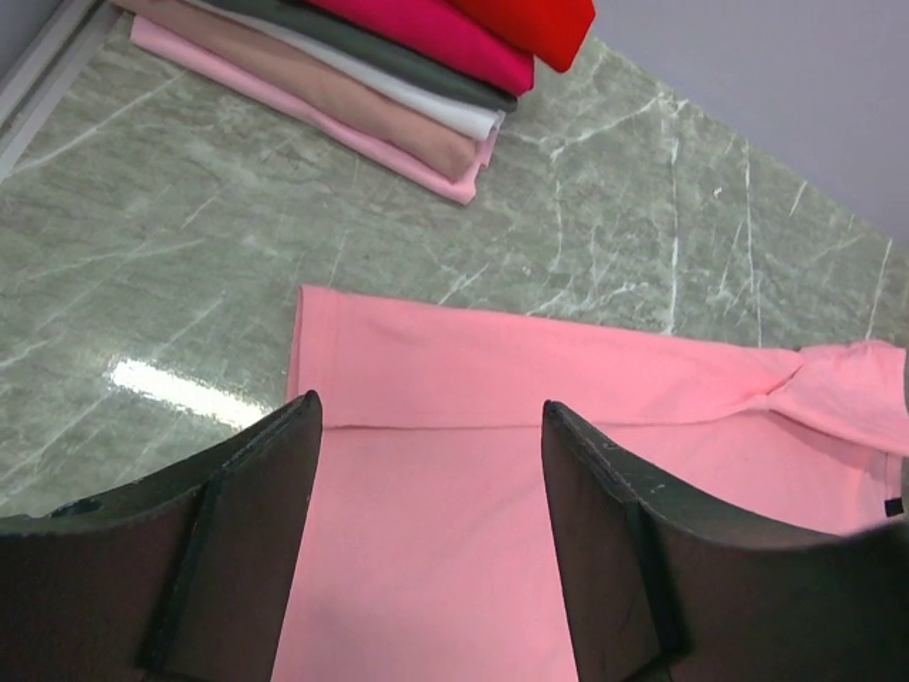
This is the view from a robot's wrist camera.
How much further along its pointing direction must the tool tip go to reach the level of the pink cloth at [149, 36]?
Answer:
29.1 cm.
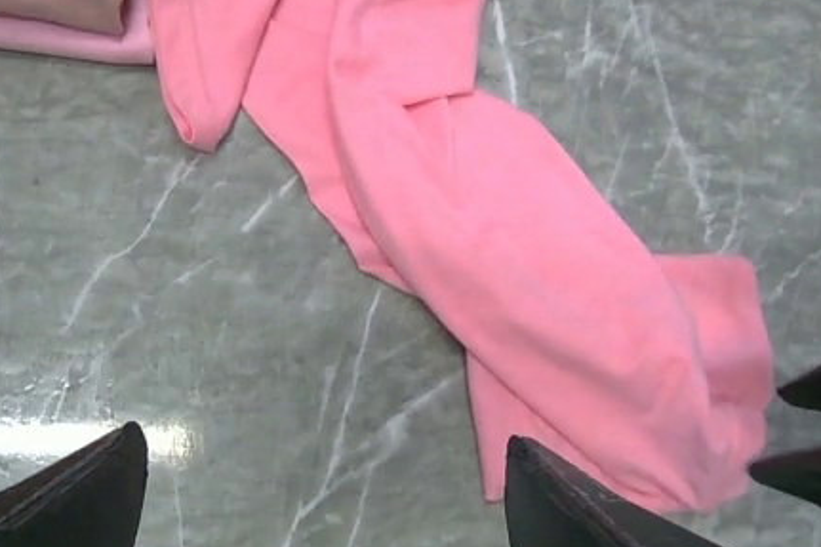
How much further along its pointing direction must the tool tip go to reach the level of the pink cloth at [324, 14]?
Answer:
34.6 cm.
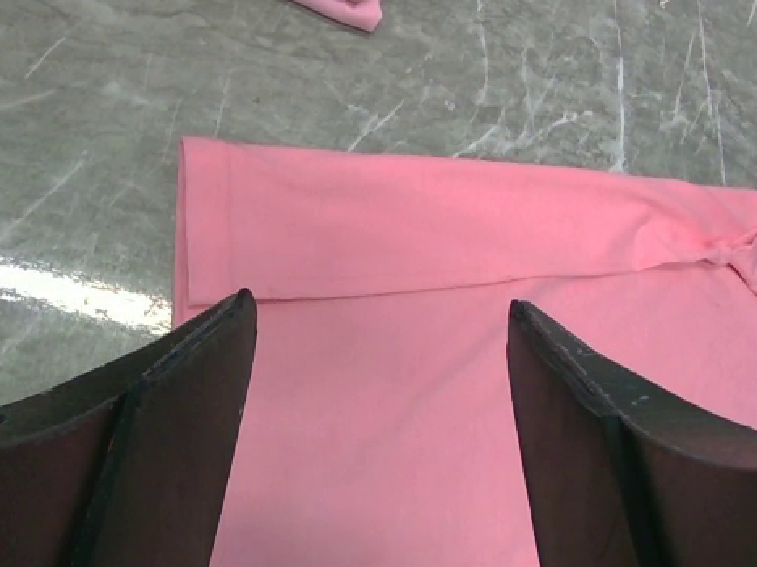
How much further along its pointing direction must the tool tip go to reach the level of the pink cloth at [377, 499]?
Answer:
2.5 cm.
